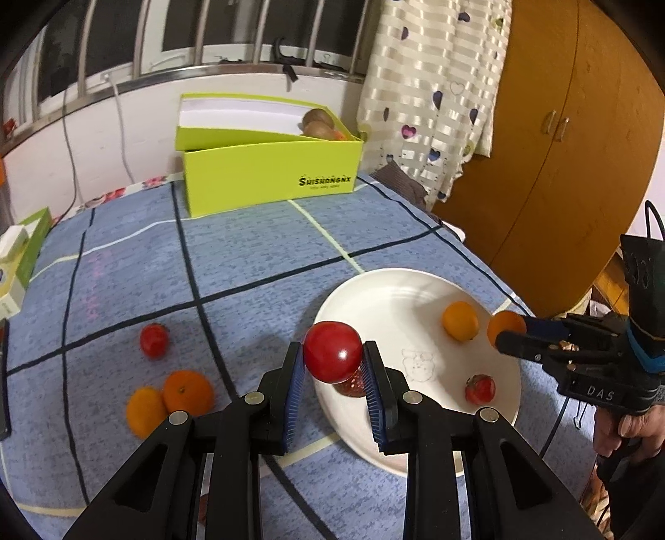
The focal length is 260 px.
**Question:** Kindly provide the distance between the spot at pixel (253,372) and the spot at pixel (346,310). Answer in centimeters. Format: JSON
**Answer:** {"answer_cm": 9.4}

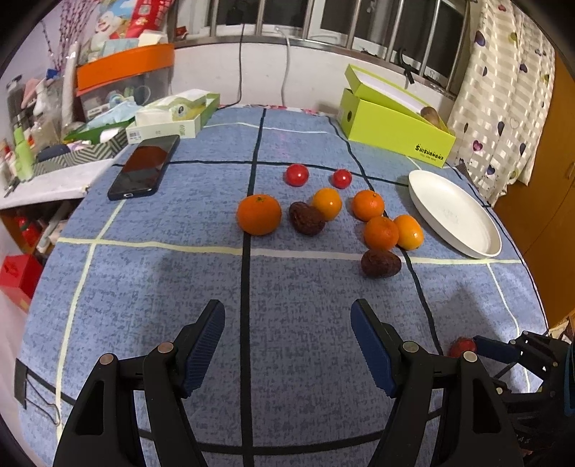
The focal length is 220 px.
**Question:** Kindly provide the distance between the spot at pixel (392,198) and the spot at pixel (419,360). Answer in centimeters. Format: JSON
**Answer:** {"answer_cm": 26.5}

